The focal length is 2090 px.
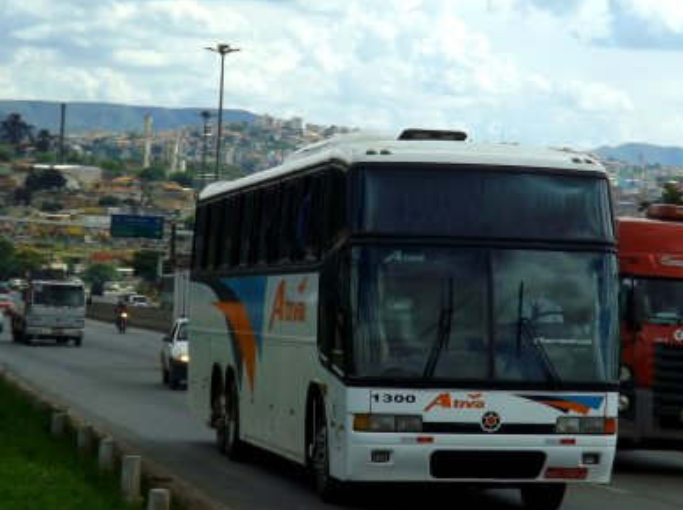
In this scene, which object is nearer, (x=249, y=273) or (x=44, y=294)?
(x=249, y=273)

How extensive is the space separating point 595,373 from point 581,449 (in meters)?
0.64

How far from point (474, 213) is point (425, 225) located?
45 centimetres

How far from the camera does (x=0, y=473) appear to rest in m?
19.1

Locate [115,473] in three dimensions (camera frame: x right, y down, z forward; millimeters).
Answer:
(-2011, 1949, 18737)

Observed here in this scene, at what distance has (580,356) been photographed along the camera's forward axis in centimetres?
1736

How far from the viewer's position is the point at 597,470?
1743 centimetres

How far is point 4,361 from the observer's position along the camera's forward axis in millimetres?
53603

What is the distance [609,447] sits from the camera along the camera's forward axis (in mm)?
17373

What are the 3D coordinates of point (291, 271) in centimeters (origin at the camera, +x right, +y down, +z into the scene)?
(-49, 16, 2033)

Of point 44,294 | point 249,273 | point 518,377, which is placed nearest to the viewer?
point 518,377

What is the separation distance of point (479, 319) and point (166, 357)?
27.8m

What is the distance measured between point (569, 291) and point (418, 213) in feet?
4.74

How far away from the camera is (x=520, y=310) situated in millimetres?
17383

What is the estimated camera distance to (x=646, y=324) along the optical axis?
2351 centimetres

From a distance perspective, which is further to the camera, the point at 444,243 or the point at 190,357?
the point at 190,357

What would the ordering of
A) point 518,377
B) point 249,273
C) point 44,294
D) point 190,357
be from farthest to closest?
1. point 44,294
2. point 190,357
3. point 249,273
4. point 518,377

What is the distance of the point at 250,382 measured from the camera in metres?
23.0

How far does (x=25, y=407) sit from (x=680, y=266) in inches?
380

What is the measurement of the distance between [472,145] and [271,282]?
12.2ft

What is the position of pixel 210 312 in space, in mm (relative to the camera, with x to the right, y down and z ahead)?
(-1621, 707, 25943)

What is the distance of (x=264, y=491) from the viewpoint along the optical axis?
20.3 meters

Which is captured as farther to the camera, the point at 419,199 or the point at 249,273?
the point at 249,273
